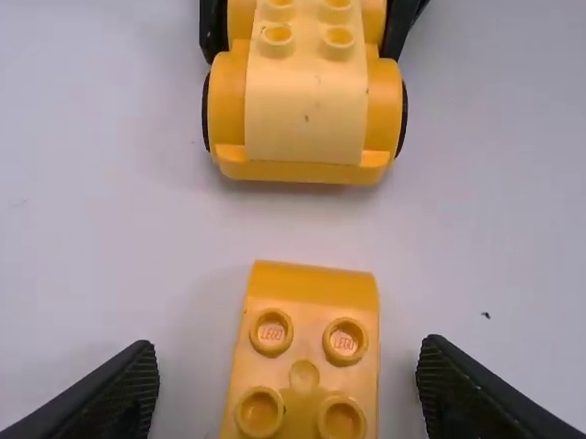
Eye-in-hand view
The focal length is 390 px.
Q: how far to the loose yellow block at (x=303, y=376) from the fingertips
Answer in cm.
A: 1.3 cm
